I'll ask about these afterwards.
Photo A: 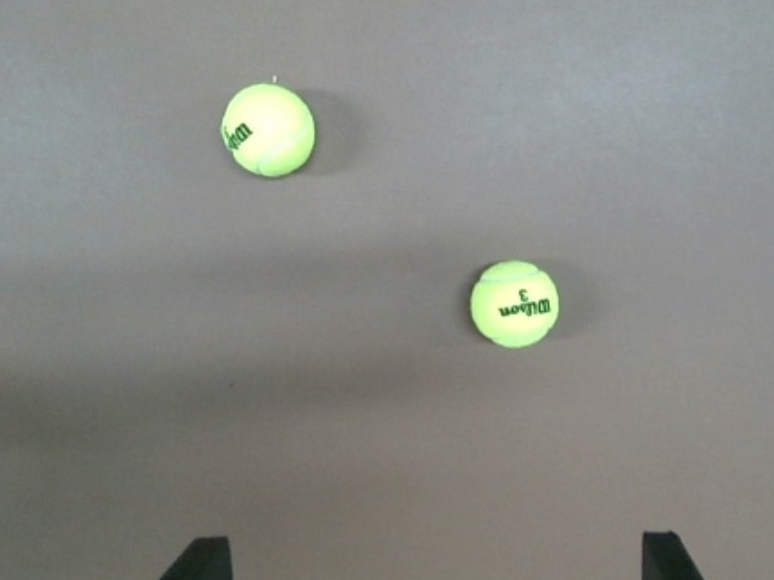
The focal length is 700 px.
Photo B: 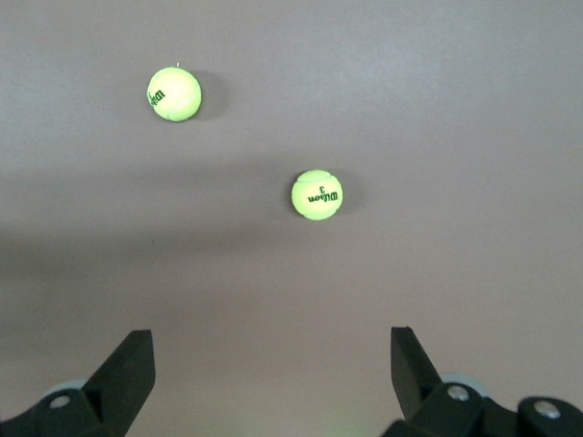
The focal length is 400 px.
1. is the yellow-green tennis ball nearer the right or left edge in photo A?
Left
